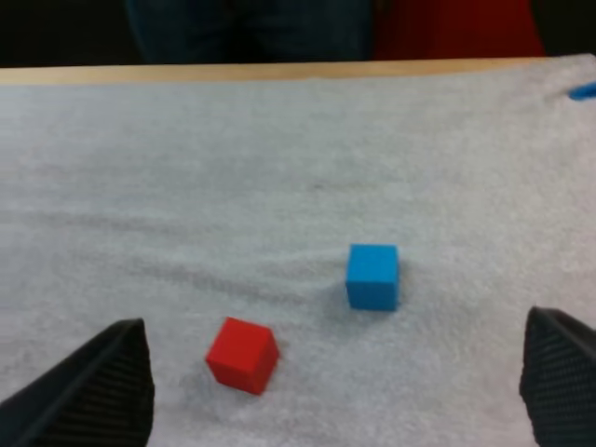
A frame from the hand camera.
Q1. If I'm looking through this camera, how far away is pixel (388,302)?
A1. The depth is 46.6 cm.

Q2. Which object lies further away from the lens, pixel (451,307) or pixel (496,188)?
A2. It's pixel (496,188).

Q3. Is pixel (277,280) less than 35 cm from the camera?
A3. no

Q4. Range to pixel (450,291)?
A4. It's roughly 47.9 cm from the lens.

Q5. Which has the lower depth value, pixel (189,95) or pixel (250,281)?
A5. Pixel (250,281) sits closer.

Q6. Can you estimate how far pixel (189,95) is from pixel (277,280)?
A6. My estimate is 34.2 cm.

